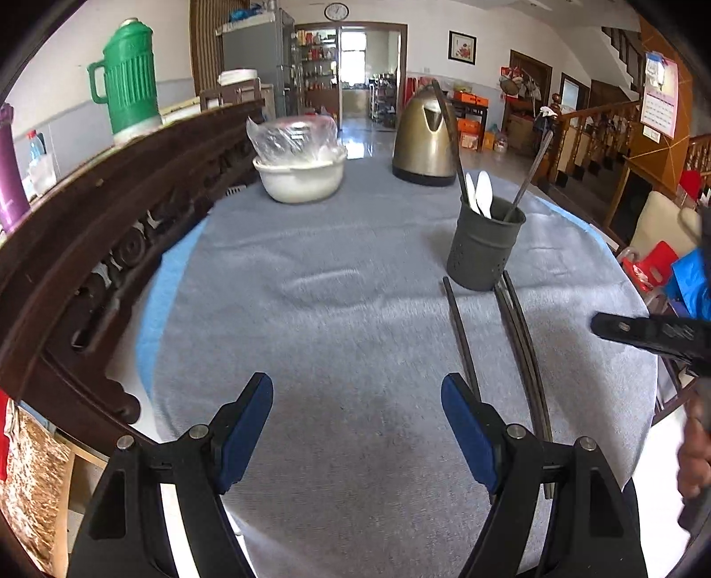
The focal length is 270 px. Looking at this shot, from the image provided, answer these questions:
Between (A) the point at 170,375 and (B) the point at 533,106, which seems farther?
(B) the point at 533,106

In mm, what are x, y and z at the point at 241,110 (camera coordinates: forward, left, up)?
(559, 309, 533)

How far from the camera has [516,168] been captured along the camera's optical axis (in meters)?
2.855

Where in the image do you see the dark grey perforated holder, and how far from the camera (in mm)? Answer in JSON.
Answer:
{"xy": [483, 248], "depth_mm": 270}

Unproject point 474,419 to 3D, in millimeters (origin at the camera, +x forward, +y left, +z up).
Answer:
(79, -40, -38)

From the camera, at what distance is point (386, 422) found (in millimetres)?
205

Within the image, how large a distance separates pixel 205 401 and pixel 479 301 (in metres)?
0.308

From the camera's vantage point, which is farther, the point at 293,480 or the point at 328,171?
the point at 328,171

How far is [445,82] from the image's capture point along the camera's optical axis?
9.916ft

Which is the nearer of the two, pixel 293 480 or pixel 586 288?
pixel 293 480

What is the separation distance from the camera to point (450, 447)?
0.188 meters

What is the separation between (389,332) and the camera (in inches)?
10.57

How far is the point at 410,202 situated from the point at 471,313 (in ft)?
0.924

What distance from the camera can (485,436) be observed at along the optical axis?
0.229ft

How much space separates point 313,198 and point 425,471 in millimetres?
450

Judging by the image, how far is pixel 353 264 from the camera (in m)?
0.342

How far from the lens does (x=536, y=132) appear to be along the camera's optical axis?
6.852ft

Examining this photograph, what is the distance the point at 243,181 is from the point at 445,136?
1.769 ft
